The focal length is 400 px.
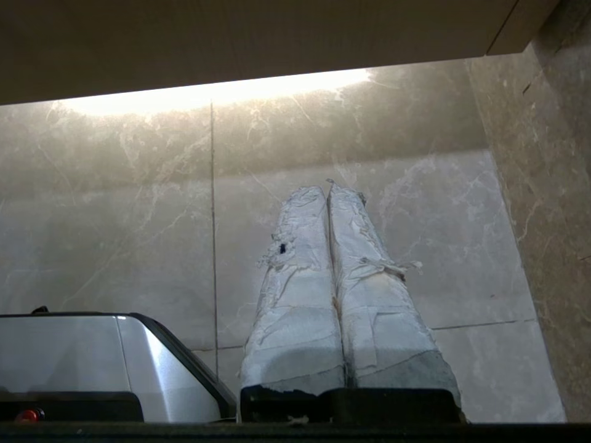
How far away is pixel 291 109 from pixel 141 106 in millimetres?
329

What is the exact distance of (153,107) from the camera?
0.864 m

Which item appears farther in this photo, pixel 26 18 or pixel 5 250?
pixel 5 250

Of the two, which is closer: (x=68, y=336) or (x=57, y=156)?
(x=68, y=336)

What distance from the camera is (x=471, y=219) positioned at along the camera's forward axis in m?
0.752

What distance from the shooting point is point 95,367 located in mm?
453

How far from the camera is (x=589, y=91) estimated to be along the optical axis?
51.8cm

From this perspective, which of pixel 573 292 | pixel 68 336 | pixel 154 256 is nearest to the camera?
pixel 68 336

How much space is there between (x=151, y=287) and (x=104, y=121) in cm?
39.1

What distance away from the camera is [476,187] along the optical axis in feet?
2.535

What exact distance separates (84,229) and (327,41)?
0.576 m

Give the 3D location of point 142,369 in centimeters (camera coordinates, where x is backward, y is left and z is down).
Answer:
(-45.1, 17.6, 17.0)

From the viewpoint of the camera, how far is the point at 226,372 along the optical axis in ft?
2.242

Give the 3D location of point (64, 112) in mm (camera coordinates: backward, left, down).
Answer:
(-868, 511, -241)

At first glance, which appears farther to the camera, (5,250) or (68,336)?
(5,250)

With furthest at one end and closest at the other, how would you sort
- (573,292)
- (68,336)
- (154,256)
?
1. (154,256)
2. (573,292)
3. (68,336)

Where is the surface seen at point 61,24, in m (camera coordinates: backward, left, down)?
(-0.495, 0.296, -0.249)

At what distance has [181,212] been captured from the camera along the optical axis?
2.561 feet

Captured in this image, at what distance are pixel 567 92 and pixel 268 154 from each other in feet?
1.677

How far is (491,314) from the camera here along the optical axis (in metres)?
0.695

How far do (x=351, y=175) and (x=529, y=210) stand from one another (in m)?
0.320

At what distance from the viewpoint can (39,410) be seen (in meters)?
0.441

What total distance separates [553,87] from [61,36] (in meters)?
0.695
